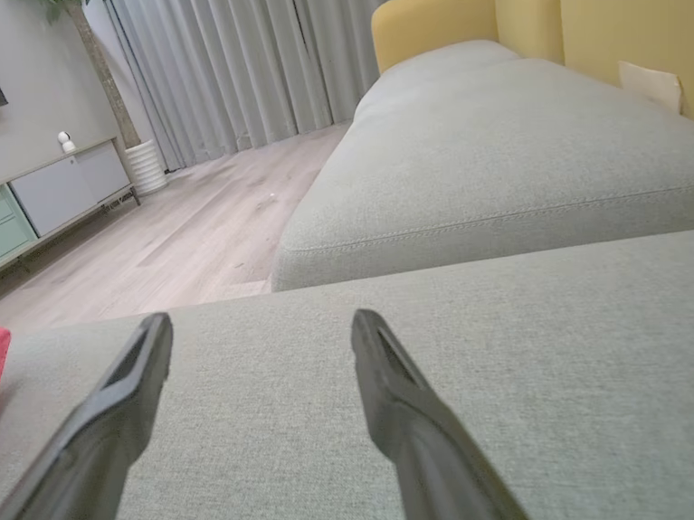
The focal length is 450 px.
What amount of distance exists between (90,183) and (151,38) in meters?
1.641

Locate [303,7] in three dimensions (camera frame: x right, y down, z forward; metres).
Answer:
(-0.326, -1.861, 3.393)

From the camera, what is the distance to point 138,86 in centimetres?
367.5

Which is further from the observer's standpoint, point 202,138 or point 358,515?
point 202,138

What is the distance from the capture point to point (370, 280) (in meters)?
0.403

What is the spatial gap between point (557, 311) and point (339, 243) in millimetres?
333

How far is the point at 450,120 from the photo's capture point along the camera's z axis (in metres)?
0.852

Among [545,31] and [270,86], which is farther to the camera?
[270,86]

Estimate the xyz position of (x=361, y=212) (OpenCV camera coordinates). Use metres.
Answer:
(0.017, -0.061, 0.608)

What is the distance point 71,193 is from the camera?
239.4 centimetres

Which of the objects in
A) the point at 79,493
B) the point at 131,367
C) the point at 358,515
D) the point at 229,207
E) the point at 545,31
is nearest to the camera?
the point at 79,493

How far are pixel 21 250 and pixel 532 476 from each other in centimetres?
249.3

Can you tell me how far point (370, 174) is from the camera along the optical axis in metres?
0.700

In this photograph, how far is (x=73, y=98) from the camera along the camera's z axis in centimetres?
297.8

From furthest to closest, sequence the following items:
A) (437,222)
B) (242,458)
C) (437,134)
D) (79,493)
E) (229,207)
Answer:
(229,207)
(437,134)
(437,222)
(242,458)
(79,493)

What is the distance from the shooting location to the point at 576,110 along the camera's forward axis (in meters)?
0.733

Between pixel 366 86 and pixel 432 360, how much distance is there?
361.8 centimetres

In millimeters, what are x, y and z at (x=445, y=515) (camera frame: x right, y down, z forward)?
(14, 36, 64)

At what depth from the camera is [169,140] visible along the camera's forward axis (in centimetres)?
389.3

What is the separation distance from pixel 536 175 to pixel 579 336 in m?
0.349

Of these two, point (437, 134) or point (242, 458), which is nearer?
point (242, 458)

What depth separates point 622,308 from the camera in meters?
0.270

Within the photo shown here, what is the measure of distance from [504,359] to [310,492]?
121mm
